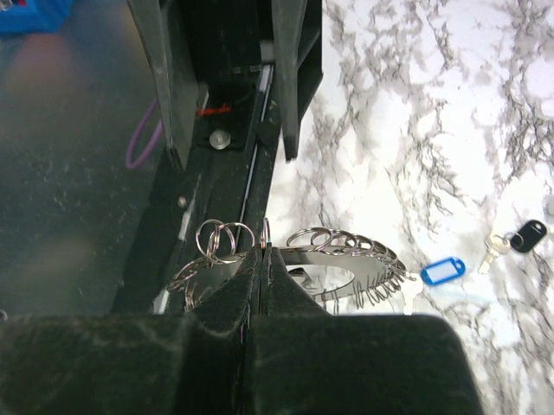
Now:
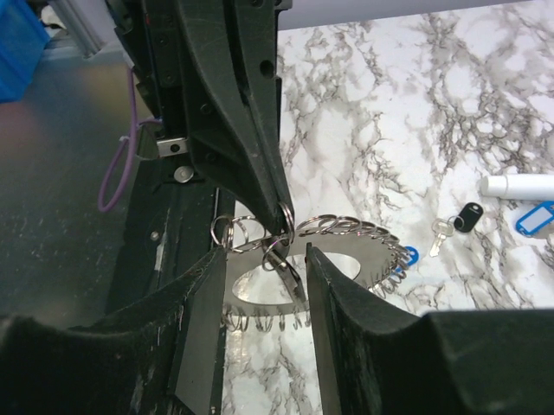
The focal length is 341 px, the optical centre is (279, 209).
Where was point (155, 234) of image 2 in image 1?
[182, 200]
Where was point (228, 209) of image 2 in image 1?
[263, 184]
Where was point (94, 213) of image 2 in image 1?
[121, 167]
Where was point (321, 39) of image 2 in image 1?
[389, 6]
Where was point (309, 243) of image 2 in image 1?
moved
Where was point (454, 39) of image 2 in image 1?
[545, 26]
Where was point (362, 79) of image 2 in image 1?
[429, 60]
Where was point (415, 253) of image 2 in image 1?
[461, 266]
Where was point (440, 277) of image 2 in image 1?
[485, 298]
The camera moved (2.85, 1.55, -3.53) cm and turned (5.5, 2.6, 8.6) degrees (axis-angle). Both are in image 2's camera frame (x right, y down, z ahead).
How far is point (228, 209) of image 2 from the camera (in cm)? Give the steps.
In image 1: (263, 184)
Lens distortion: small
Corrected for the turn = (263, 184) rotated by (-5.5, -2.6, -8.6) degrees = (246, 220)
Shift in x = 246 - 228 = 18 px
Pixels from centre = 246 - 279 = -33 px
Depth = (focal length * move right - pixels from centre * move ahead) / shift = (341 * 2.85 - (-33) * (-3.53)) / 18 = (971.85 - 116.49) / 18 = 855.36 / 18 = 47.5 cm
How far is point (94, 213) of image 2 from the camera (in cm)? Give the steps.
In image 1: (121, 167)
Lens distortion: small
Corrected for the turn = (121, 167) rotated by (-5.5, -2.6, -8.6) degrees = (100, 225)
Shift in y = 225 - 213 = 12 px
Pixels from centre = 225 - 209 = 16 px
Depth = (focal length * move down - pixels from centre * move ahead) / shift = (341 * 1.55 - 16 * (-3.53)) / 12 = (528.55 - (-56.48)) / 12 = 585.03 / 12 = 48.8 cm
